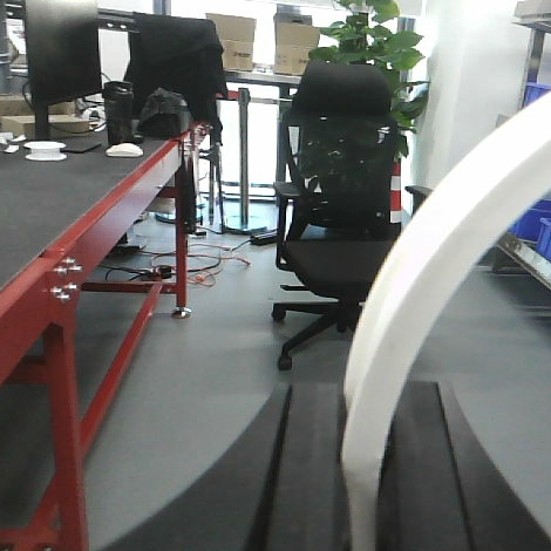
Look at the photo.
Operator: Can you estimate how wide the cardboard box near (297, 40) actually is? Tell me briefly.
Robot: I'd estimate 0.19 meters.
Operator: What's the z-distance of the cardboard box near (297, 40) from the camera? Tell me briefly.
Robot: 3.28 meters or so.
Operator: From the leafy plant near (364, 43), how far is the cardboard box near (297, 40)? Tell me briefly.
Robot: It's about 0.38 meters.
